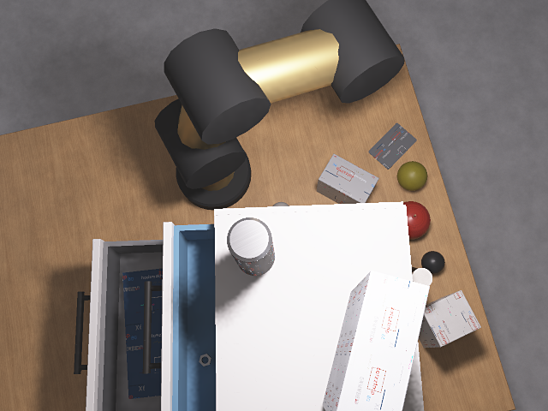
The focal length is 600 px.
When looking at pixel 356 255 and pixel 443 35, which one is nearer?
pixel 356 255

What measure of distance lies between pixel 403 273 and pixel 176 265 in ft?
1.038

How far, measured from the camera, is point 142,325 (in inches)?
38.76

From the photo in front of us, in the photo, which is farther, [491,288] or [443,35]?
[443,35]

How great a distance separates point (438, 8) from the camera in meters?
1.959

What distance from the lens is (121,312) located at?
3.310ft

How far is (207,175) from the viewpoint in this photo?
3.194 feet

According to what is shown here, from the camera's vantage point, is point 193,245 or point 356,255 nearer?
point 356,255

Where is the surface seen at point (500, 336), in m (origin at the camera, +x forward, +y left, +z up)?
(1.704, -0.644, -0.371)

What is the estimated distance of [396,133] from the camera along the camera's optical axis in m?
1.190

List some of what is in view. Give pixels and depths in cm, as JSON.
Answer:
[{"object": "box", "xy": [447, 320], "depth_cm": 97.3}, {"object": "can", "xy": [252, 246], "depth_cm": 69.0}]

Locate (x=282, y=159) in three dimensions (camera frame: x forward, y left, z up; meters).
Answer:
(1.185, -0.018, 0.091)

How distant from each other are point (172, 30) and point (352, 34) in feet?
4.125

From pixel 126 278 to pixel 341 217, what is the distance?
396 mm

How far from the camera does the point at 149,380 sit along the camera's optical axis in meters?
0.963

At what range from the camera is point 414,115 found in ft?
3.934

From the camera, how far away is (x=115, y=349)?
98.2cm

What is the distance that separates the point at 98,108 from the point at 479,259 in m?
1.262
